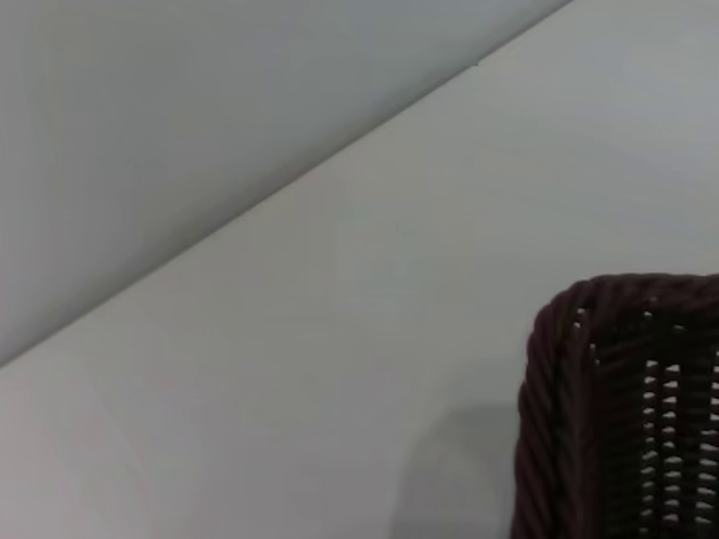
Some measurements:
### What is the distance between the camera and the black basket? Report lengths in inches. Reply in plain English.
Looks like 14.0 inches.

